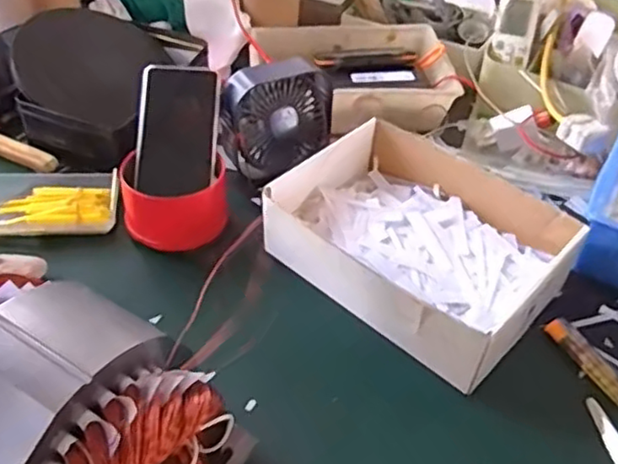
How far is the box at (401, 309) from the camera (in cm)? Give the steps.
Endpoints: (298, 164), (528, 330)
Physical size ≈ 26.0 cm
Size in pixels = sqrt((528 - 298)^2 + (330 - 164)^2) = 284 px
Focal length ≈ 640 px
Distance from the camera = focal length * physical size / size in pixels = 640 * 26.0 / 284 = 58.6 cm
